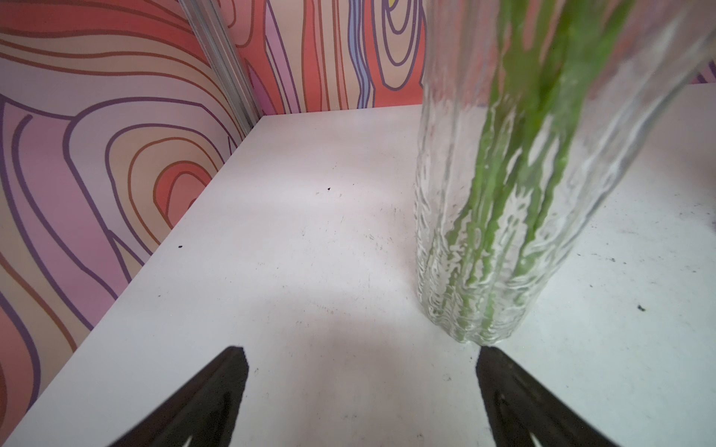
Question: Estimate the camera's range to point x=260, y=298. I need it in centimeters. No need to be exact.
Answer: Somewhere near 21 cm.

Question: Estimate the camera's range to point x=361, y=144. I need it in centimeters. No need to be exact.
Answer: Somewhere near 34 cm.

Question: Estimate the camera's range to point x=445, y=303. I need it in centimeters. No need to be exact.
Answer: Somewhere near 15 cm.

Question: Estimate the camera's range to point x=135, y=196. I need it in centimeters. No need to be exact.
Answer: Somewhere near 28 cm.

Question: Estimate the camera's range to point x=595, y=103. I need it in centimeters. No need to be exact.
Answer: Somewhere near 6 cm.

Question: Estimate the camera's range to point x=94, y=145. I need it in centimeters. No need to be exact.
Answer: Somewhere near 25 cm.

